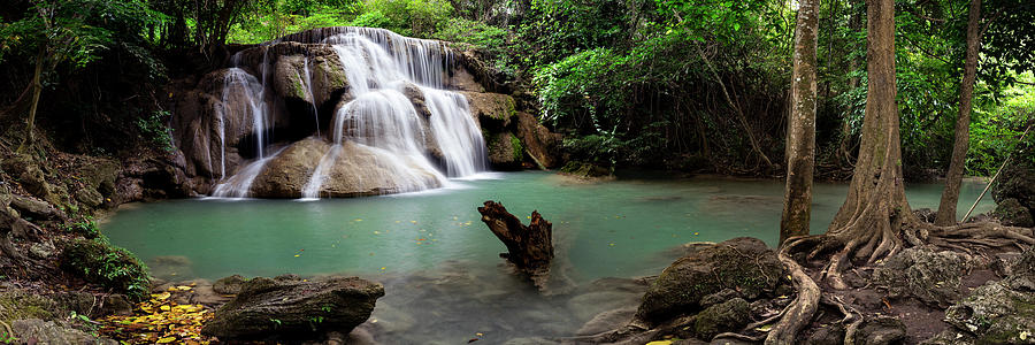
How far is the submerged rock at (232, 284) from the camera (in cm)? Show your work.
Endpoints: (212, 289), (247, 279)
Actual span ~ 35.6 cm
Span in the image = sqrt((247 - 212)**2 + (289 - 279)**2) = 36 px
Focal length ~ 530 px
Depth = focal length * actual span / span in the image = 530 * 35.6 / 36 = 524.1 cm
